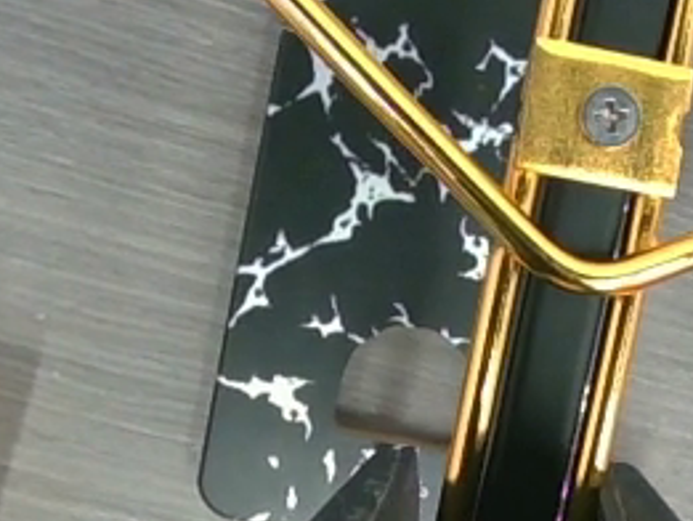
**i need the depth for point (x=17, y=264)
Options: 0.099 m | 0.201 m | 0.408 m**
0.408 m

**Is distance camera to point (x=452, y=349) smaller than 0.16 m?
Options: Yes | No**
No

